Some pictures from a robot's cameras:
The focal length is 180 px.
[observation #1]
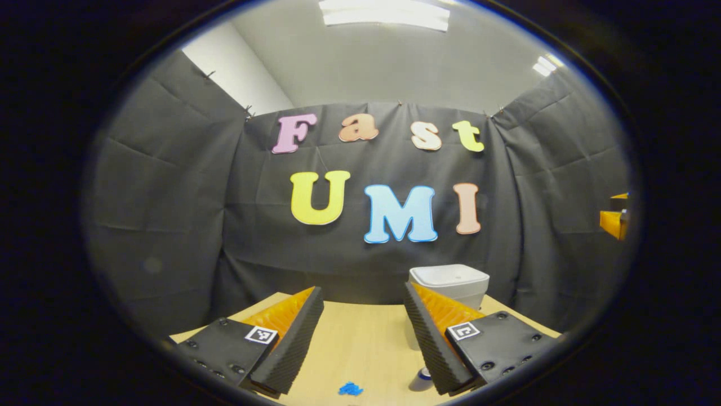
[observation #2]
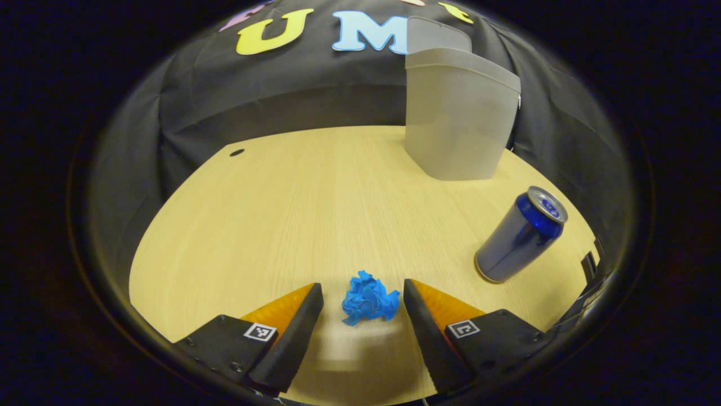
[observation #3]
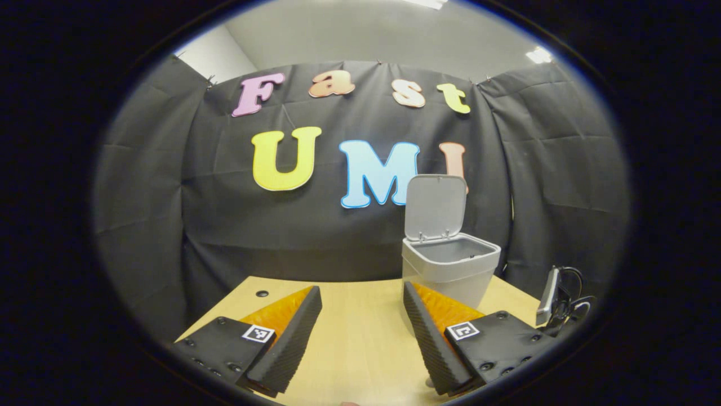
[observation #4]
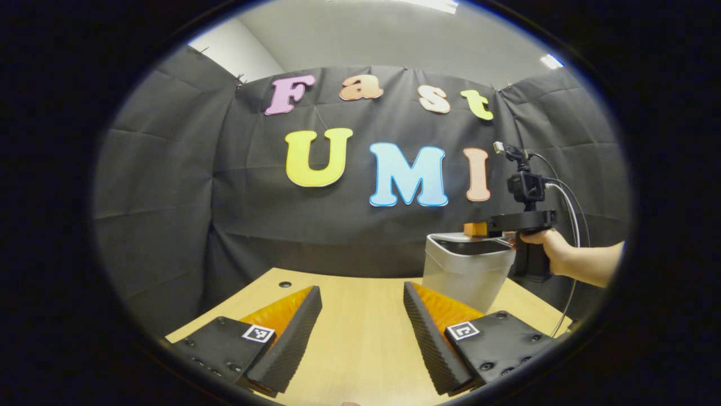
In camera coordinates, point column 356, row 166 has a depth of 85.2 centimetres.
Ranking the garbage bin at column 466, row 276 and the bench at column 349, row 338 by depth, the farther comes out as the bench.
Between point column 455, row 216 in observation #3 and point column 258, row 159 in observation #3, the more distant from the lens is point column 258, row 159 in observation #3.
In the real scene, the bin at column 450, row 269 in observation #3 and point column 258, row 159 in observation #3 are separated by 90.7 centimetres, point to point.
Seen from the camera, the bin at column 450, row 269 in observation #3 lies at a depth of 33.1 centimetres.
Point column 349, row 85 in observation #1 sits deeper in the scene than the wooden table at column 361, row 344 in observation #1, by 157.6 centimetres.
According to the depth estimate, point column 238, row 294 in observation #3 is 61.9 centimetres from the camera.
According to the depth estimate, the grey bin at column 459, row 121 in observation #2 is 26.2 centimetres from the camera.
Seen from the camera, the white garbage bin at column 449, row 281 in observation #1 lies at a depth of 43.6 centimetres.
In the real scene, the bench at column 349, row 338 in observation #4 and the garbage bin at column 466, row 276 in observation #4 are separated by 40.2 centimetres, point to point.
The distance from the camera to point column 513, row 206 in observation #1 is 90.3 centimetres.
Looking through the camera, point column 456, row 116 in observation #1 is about 106.4 centimetres away.
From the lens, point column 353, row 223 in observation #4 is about 86.6 centimetres away.
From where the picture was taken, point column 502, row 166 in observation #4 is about 81.4 centimetres away.
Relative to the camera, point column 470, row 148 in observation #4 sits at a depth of 83.2 centimetres.
